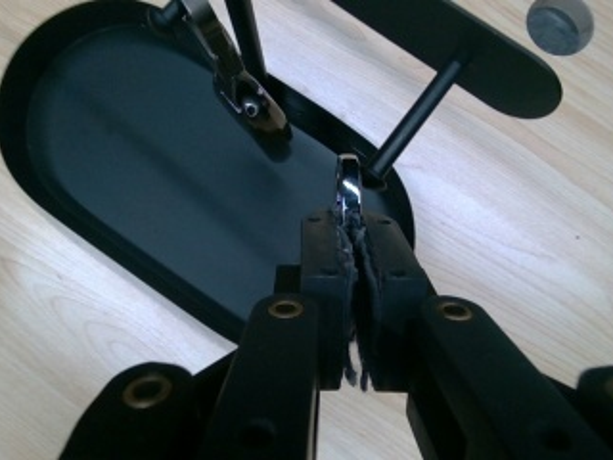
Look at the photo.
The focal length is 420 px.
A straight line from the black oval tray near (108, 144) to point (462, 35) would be 0.265 m long.
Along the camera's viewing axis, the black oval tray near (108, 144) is 0.296 m out.
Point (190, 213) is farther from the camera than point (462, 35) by 0.190 m.
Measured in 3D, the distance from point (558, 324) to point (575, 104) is 0.160 m.
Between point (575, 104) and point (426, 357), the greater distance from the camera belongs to point (575, 104).
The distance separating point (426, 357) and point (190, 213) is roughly 0.244 m.
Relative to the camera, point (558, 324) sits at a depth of 0.285 m.
